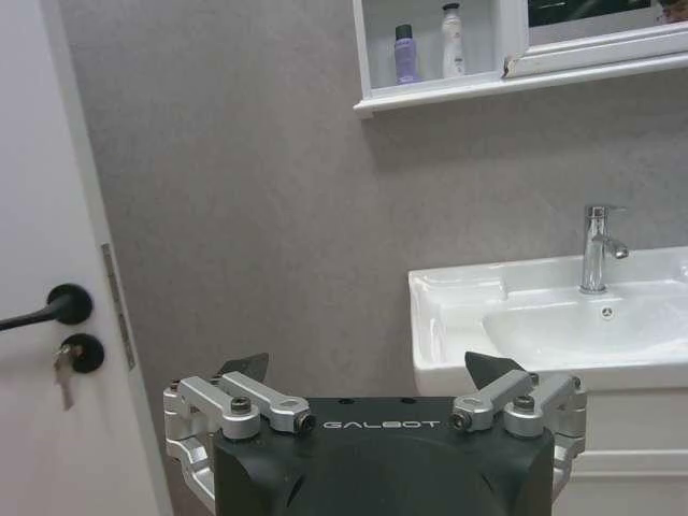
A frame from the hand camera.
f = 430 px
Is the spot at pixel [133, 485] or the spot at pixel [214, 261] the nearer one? the spot at pixel [133, 485]
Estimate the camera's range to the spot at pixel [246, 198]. about 38.9 inches
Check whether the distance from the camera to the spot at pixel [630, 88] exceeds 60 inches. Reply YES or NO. NO
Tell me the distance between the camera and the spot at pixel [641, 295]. about 33.9 inches
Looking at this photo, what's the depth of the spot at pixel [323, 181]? about 38.2 inches
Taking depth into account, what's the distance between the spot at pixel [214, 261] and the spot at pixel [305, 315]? about 10.1 inches
